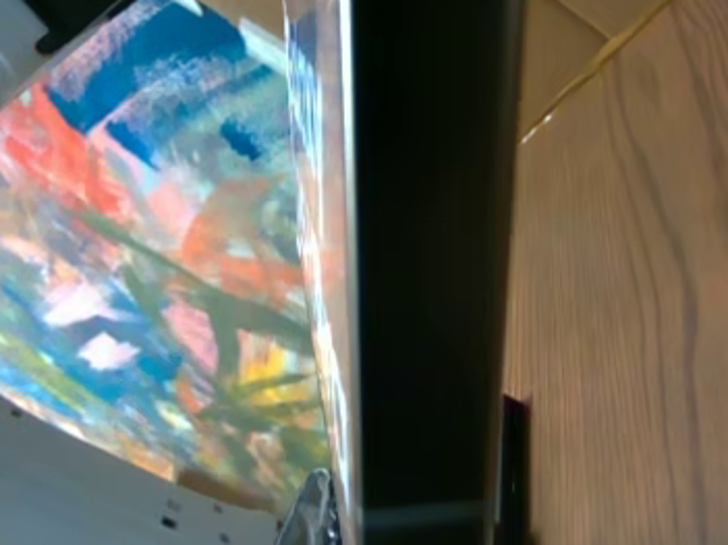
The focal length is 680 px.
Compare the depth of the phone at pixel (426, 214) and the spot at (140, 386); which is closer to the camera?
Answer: the phone at pixel (426, 214)
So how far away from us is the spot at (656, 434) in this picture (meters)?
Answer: about 0.397 m
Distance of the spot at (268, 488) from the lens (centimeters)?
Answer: about 161.0 cm
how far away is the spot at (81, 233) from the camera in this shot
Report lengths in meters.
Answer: about 1.062 m
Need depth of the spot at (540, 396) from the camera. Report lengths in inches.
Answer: about 20.3 in
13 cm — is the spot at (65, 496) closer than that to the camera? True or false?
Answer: false
